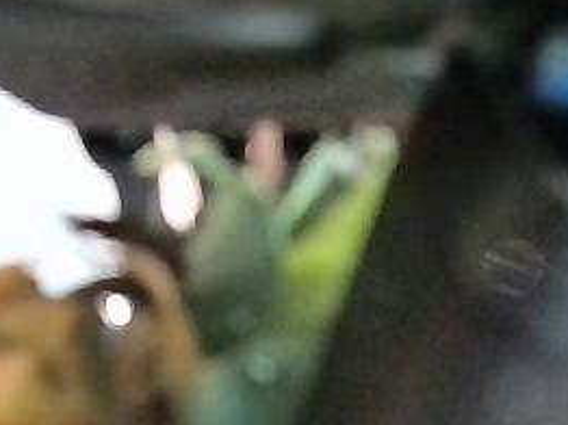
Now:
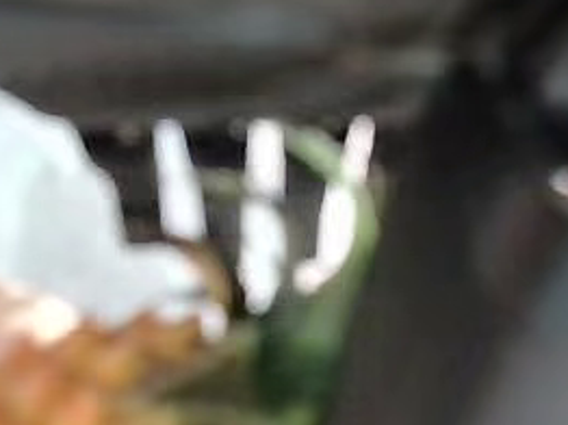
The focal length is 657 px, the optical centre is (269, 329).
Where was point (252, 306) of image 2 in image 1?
moved
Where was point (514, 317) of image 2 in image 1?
on the gripper
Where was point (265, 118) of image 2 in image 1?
on the gripper
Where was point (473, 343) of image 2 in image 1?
on the gripper
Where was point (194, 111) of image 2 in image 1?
on the gripper
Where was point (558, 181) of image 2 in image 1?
on the gripper
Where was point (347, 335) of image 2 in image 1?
on the gripper
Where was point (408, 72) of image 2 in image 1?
on the gripper
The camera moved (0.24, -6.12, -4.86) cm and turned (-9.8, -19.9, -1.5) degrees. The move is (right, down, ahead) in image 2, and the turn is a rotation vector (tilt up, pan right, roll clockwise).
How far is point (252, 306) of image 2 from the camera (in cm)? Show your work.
Same point in image 1: it moved, so can't triangulate
Depth ≈ 11.7 cm
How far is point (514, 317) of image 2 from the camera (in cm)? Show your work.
Same point in image 1: it moves with the camera, so can't triangulate
Depth ≈ 5.3 cm
